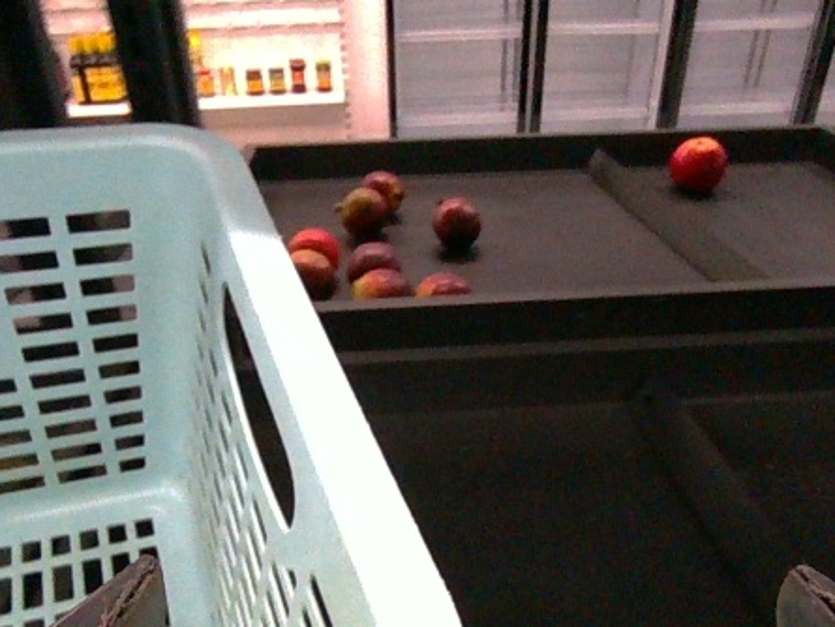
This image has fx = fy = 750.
(1) Is the basket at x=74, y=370 left or right of the robot hand? Reply in plain English.
Solution: Left, judging by the image.
(2) How far in the gripper's pointing direction does the basket lie beyond the fingertips? I need it in centimetres. Reply in plain English.
Solution: Something like 23.9 cm.
